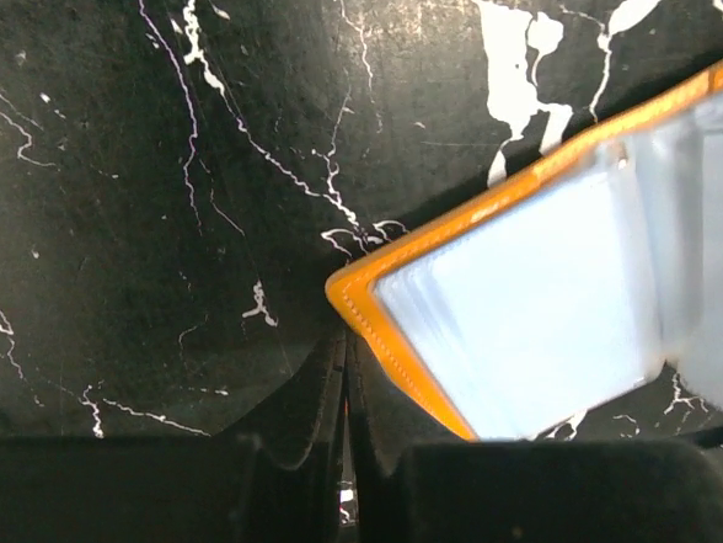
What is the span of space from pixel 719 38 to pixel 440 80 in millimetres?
65

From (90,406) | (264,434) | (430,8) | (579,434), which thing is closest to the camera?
(264,434)

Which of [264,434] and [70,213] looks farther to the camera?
[70,213]

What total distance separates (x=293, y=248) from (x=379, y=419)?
0.191 feet

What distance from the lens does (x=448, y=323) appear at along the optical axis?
0.491 feet

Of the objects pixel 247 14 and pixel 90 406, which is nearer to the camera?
pixel 247 14

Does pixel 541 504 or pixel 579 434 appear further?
pixel 579 434

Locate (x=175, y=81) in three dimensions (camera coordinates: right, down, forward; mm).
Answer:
(-36, -37, 103)

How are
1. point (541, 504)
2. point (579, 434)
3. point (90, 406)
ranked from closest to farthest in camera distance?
point (541, 504), point (90, 406), point (579, 434)

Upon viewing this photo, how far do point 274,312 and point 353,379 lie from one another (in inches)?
1.71

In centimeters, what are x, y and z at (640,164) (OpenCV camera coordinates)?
(6.9, -2.7, 13.3)

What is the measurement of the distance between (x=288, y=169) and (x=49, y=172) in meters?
0.049

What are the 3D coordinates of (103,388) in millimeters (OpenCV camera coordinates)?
(-73, 33, 149)

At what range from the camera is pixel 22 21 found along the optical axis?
0.091 m

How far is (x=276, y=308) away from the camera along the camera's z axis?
0.469 ft

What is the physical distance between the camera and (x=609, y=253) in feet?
0.480

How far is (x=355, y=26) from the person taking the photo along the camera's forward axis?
0.103 metres

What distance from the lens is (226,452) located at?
3.3 centimetres

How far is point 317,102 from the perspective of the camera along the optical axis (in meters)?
0.111

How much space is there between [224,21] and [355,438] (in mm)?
77

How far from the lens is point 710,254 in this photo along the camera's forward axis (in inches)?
5.59

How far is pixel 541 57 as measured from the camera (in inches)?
4.50
